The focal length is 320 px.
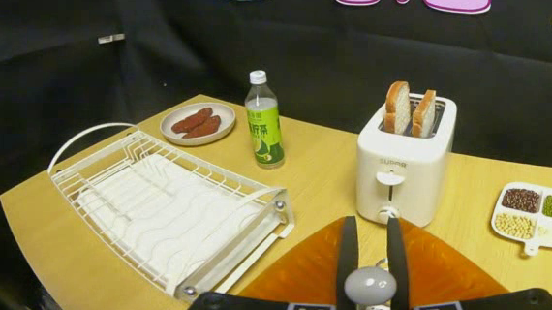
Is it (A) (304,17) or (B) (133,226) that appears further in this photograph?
(A) (304,17)

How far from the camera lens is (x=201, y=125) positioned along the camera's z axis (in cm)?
76.5

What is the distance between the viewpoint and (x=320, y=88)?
29.96 inches

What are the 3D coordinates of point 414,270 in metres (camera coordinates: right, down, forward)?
(0.043, 0.048, 0.095)

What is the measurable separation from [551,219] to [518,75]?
0.37 m

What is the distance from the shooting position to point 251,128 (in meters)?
0.58

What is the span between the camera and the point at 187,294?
0.31m

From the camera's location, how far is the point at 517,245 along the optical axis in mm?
346

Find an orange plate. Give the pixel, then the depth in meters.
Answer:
(445,269), 0.091 meters

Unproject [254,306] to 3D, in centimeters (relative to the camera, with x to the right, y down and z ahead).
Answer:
(-1.0, 4.9, 8.0)

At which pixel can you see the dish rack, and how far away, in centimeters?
(168, 205), 54.2 centimeters

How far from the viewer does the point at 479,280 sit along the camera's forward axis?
0.261ft

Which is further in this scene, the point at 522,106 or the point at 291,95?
the point at 291,95

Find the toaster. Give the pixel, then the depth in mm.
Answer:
(404, 166), 365 mm

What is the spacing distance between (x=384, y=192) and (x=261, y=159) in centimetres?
26.9

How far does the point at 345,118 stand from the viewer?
0.78 m

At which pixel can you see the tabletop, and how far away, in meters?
(328,166), 0.610 meters

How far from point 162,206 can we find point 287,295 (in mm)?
499

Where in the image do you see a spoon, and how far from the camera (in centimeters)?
(370,286), 8.6 centimeters

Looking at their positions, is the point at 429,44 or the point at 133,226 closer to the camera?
the point at 133,226

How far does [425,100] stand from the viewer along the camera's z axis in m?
0.42

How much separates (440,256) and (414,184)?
29.8 centimetres
